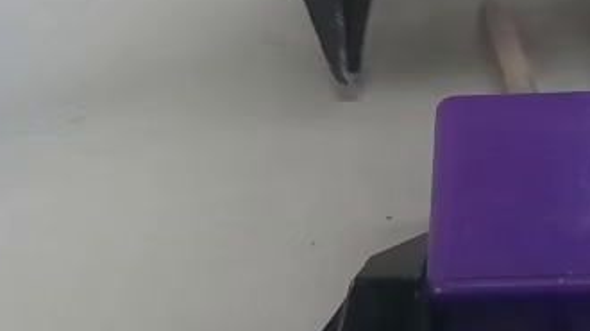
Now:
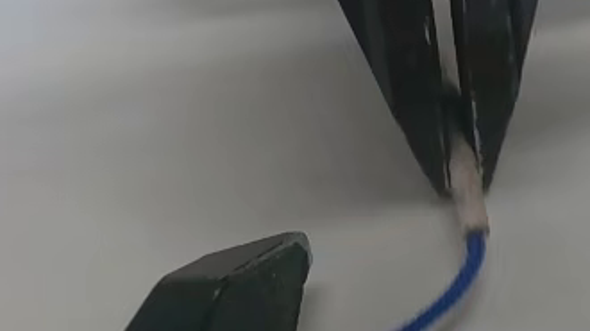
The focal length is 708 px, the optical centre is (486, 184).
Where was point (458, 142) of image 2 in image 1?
moved
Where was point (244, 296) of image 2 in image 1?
on the gripper
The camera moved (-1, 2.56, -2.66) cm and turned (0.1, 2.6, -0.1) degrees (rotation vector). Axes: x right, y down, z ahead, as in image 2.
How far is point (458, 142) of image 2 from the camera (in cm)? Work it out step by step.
In image 1: it moved, so can't triangulate
Depth by eye ≈ 11.8 cm
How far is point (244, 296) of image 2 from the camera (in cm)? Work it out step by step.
In image 1: it moves with the camera, so can't triangulate
Depth by eye ≈ 7.9 cm
